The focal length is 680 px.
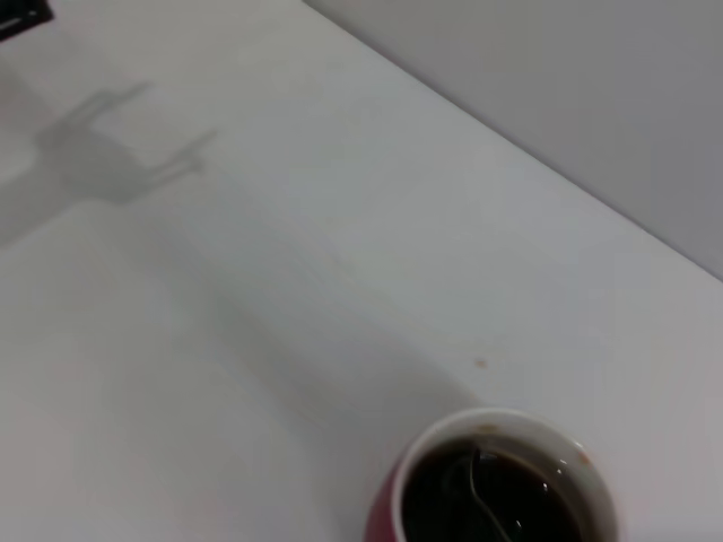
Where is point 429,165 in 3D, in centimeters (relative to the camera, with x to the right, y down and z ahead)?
(4.0, -7.0, 44.8)

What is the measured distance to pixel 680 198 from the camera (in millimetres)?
390

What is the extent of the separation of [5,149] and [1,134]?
1.4 centimetres

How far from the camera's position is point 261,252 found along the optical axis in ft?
1.307

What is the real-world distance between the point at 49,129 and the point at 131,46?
9.6 cm

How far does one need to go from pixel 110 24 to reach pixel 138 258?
22.5cm

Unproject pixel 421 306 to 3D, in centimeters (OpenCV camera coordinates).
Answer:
(3.0, 1.9, 38.2)

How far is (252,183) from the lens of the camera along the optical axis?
430 mm

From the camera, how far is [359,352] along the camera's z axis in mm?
363

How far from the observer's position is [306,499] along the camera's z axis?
12.46 inches

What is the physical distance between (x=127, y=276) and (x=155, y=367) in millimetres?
62

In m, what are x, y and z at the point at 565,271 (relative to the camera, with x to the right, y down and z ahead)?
(0.115, -0.001, 0.403)

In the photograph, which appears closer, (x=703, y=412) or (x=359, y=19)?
(x=703, y=412)

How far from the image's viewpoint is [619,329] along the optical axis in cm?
38.1

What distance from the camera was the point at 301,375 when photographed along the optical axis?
0.353 metres

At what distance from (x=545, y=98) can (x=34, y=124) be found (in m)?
0.326

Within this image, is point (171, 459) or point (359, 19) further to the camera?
point (359, 19)

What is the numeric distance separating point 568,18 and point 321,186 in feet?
0.562

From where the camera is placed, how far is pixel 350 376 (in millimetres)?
354

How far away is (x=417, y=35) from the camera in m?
0.471

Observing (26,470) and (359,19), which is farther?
(359,19)
